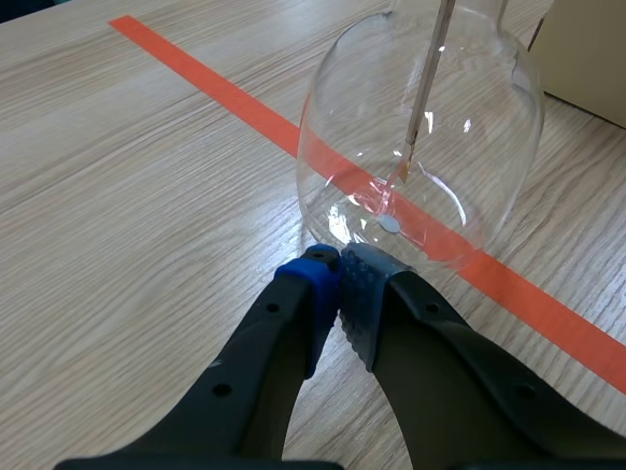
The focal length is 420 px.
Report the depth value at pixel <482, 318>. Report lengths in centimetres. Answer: Depth: 17.9 cm.
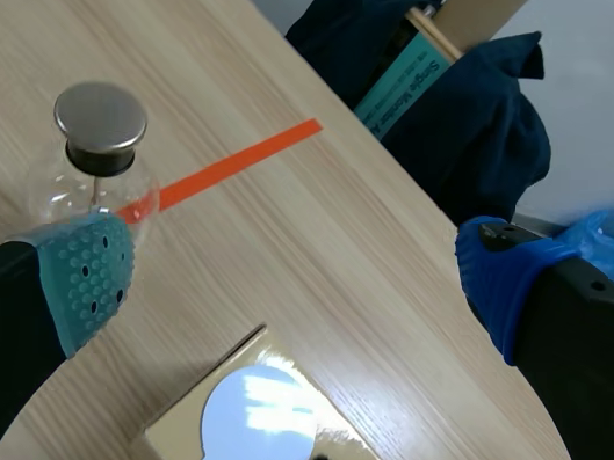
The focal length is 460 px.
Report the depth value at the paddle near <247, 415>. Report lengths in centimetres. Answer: Depth: 27.4 cm.
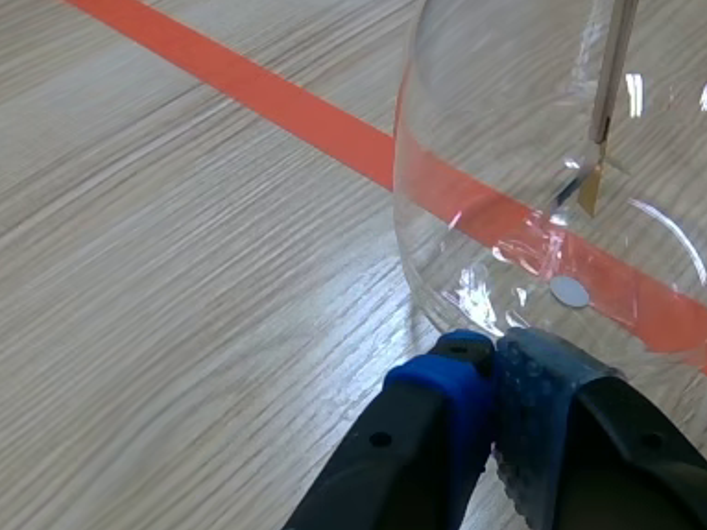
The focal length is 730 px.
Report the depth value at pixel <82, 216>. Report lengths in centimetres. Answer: Depth: 23.9 cm.
